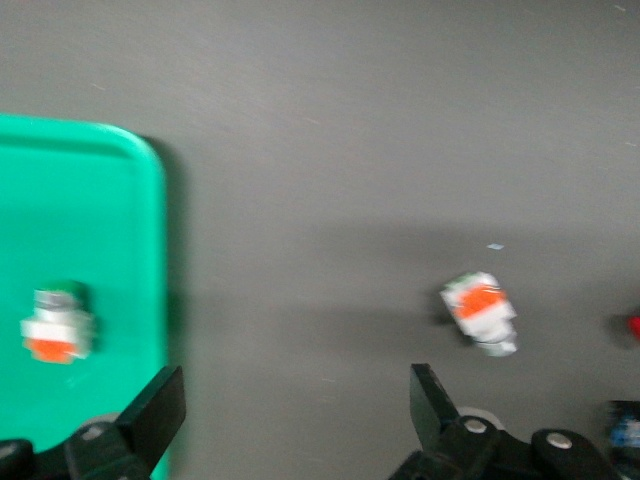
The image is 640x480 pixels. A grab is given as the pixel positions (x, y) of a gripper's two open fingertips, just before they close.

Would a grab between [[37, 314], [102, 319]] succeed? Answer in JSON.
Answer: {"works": true}

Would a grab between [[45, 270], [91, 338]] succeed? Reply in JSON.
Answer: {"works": false, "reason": "finger_hits_object"}

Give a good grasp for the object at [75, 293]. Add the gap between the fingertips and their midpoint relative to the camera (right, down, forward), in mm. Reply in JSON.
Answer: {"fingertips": [[29, 316], [111, 329]], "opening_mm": 74, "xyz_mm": [-221, 69, 336]}

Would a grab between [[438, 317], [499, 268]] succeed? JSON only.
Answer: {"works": true}

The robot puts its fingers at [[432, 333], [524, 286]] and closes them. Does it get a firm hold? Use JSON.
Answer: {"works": true}

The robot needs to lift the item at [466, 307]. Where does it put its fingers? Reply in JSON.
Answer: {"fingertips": [[447, 328], [511, 295]]}

